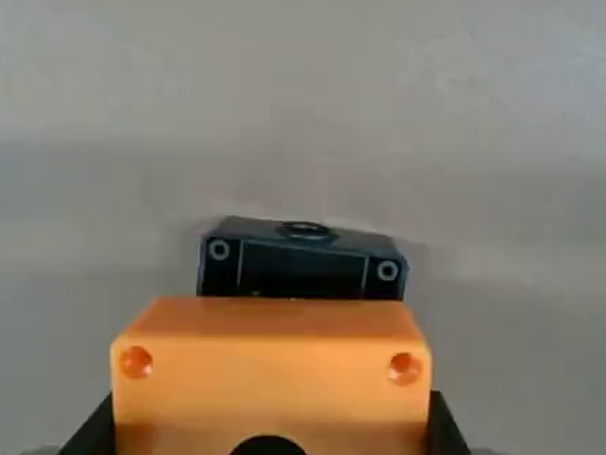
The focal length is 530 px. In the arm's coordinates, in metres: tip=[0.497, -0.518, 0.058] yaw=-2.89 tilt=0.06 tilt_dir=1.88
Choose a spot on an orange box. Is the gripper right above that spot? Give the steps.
Orange box: pixel (213, 374)
Spot straight below the gripper: (278, 404)
Offset right in the picture: about -0.013 m
Offset up in the picture: about 0.023 m
Picture right, in the arm's axes = (cos(yaw), sin(yaw)) = (cos(-2.89), sin(-2.89)) = (-0.969, -0.249)
Picture up, in the arm's axes = (-sin(yaw), cos(yaw)) = (0.249, -0.969)
Move = offset right * picture right + offset up * picture up = -0.013 * (-0.969, -0.249) + 0.023 * (0.249, -0.969) = (0.018, -0.019) m
Goal = tip + move = (0.497, -0.518) + (0.018, -0.019) = (0.515, -0.537) m
Length of the move = sqrt(0.018^2 + (-0.019)^2) = 0.026 m
Lined up (within 0.02 m)? 0.026 >= 0.02, so no
